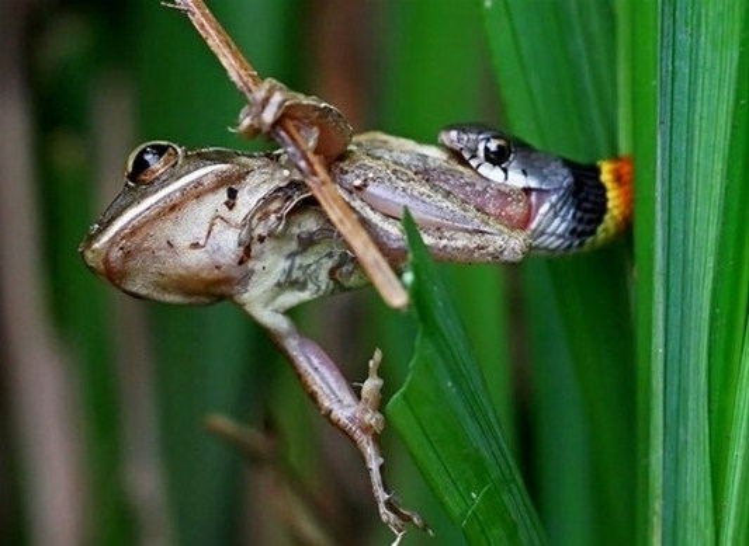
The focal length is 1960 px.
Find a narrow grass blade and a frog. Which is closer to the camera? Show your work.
Narrow grass blade: at (458, 423), depth ≈ 22.4 cm
Frog: at (302, 244), depth ≈ 26.5 cm
Depths: 22.4 < 26.5
Closer: narrow grass blade
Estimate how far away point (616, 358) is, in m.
0.296
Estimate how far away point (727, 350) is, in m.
0.251
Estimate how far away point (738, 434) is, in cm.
24.3
